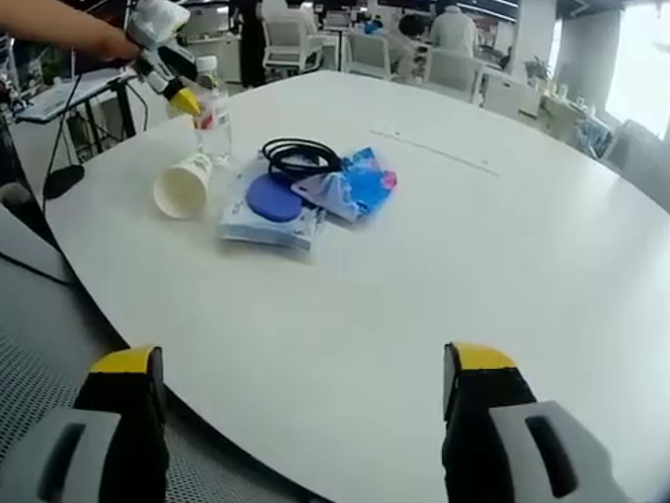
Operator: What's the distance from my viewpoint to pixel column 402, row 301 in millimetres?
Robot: 275
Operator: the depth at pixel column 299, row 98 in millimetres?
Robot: 730
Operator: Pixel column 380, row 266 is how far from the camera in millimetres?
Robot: 306
